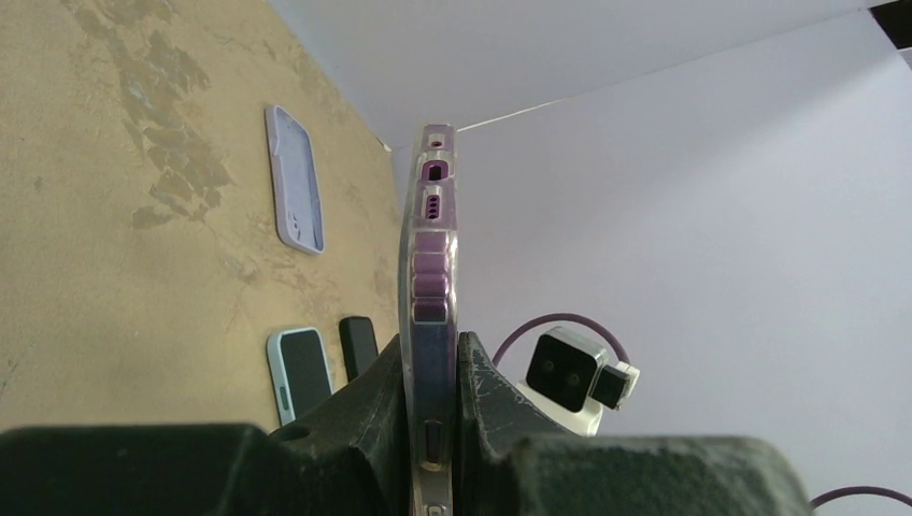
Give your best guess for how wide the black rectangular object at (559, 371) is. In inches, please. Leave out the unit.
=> 1.5
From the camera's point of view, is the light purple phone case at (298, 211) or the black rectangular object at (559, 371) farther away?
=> light purple phone case
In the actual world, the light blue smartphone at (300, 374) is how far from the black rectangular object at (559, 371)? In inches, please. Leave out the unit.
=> 8.9
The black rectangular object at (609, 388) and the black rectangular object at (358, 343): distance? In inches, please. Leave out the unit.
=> 12.7
